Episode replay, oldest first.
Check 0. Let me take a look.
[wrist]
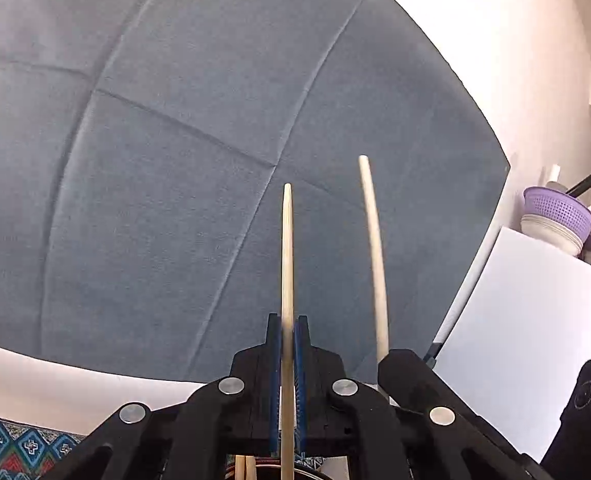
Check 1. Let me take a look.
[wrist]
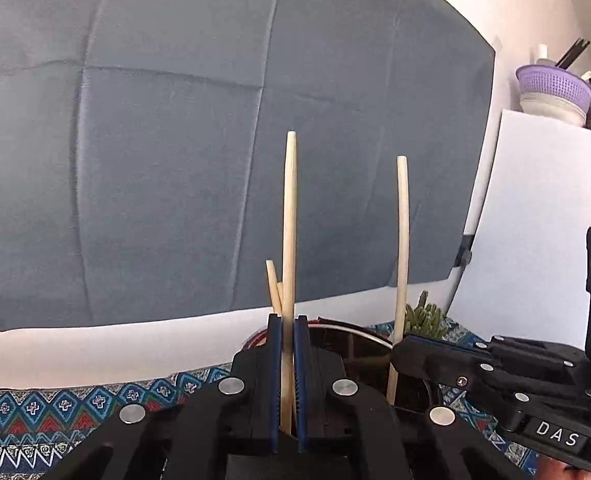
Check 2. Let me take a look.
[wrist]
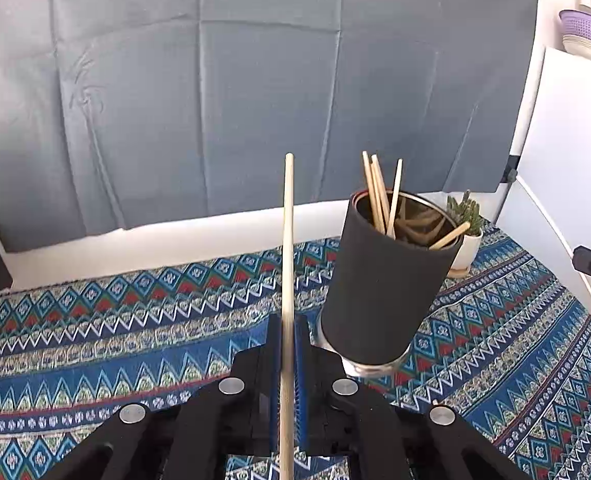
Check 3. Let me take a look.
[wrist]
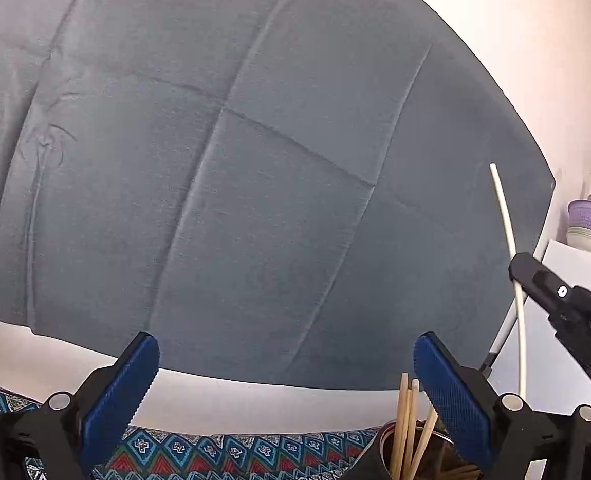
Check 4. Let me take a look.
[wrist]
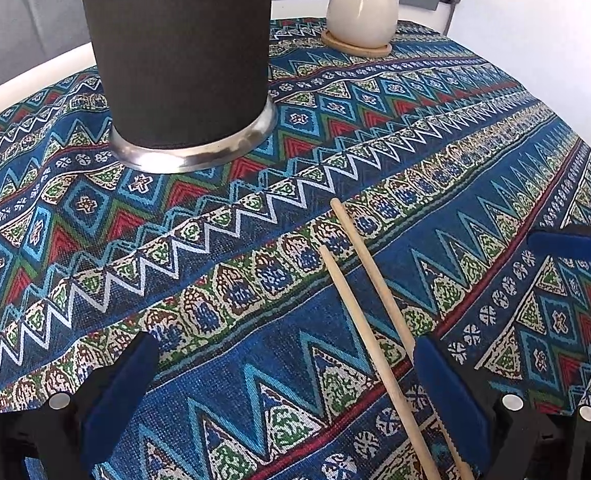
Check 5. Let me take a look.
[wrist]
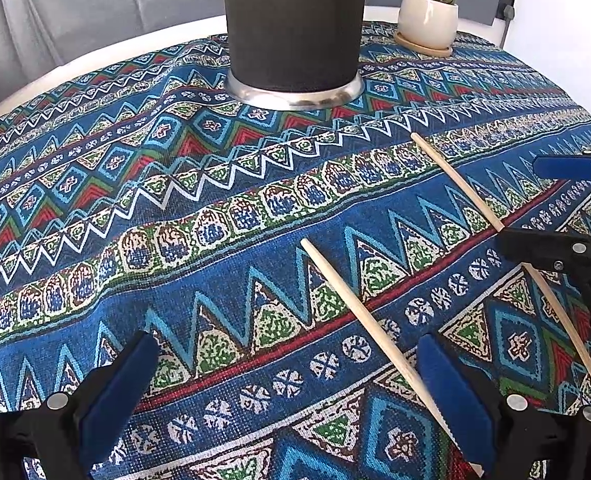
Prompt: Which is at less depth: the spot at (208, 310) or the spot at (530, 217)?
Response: spot at (208, 310)

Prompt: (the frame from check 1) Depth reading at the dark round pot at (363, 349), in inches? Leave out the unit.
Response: 7.4

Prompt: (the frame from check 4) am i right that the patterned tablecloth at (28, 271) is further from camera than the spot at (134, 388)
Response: yes

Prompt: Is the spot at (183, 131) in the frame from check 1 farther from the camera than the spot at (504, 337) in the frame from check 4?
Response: yes

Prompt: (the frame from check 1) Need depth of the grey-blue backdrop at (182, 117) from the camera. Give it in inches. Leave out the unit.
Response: 12.3

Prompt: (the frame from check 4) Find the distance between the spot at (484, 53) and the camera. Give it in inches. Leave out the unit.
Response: 22.7

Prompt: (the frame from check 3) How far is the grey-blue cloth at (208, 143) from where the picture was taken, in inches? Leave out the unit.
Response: 11.6

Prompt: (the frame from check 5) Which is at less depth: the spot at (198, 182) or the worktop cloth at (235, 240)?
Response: worktop cloth at (235, 240)

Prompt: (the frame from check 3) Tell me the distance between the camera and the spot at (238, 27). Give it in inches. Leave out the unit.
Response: 10.7

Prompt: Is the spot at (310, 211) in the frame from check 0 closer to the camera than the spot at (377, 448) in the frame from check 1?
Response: no

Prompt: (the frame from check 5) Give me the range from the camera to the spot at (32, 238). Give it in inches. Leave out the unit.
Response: 5.7

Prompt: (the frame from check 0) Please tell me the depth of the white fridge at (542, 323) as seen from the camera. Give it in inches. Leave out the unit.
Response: 22.3

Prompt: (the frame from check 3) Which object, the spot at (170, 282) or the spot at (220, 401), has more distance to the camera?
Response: spot at (220, 401)

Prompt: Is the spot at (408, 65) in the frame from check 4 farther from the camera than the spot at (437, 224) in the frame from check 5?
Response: yes

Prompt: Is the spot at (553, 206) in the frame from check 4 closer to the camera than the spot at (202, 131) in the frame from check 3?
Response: yes

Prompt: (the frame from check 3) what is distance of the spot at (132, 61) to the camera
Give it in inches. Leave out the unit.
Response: 9.5

